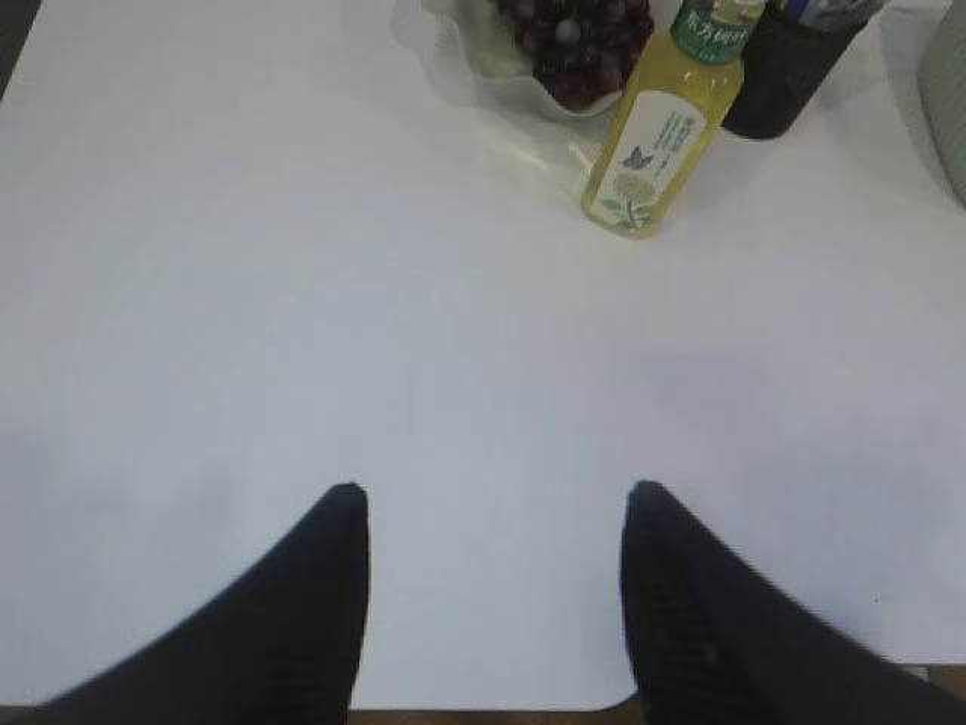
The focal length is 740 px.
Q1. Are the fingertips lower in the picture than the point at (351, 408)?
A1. yes

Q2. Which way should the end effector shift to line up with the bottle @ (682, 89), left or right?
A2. right

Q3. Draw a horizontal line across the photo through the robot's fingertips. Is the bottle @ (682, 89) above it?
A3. yes

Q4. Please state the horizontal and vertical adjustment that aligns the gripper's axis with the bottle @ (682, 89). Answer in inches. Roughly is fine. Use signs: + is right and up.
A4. (4, 2)

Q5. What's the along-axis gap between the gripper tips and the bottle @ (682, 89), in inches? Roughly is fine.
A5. 13

